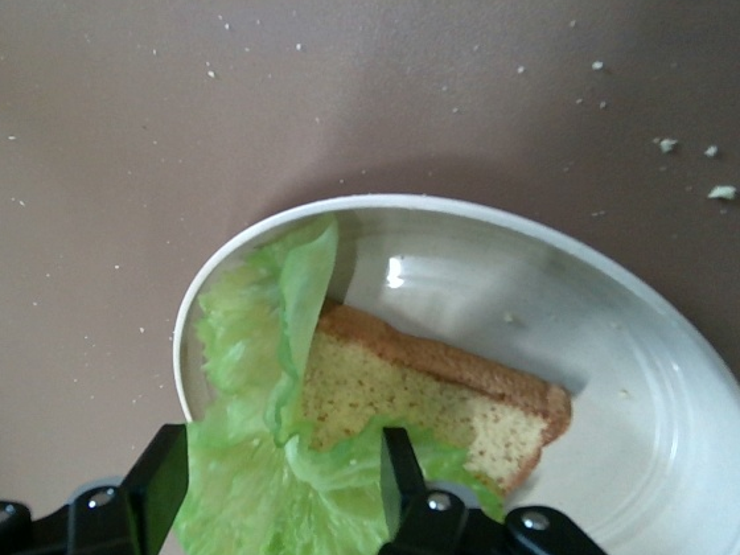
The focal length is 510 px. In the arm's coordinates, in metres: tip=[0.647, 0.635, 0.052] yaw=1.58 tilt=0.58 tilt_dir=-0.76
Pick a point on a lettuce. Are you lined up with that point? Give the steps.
Lettuce: at (280, 508)
Spot straight below the gripper: (296, 436)
Error right in the image ≈ -0.002 m
Error up in the image ≈ -0.029 m
Image right, in the arm's axes = (cos(yaw), sin(yaw)) = (cos(1.58), sin(1.58)) = (-0.009, 1.000)
Image up, in the arm's axes = (-sin(yaw), cos(yaw)) = (-1.000, -0.009)
Move = error right * image right + error up * image up = -0.002 * (-0.009, 1.000) + (-0.029) * (-1.000, -0.009) = (0.029, -0.002) m
New position = tip + move = (0.647, 0.635) + (0.029, -0.002) = (0.676, 0.633) m
Length of the move = sqrt(0.029^2 + (-0.002)^2) = 0.029 m
Lined up (within 0.02 m)? 0.029 >= 0.02, so no
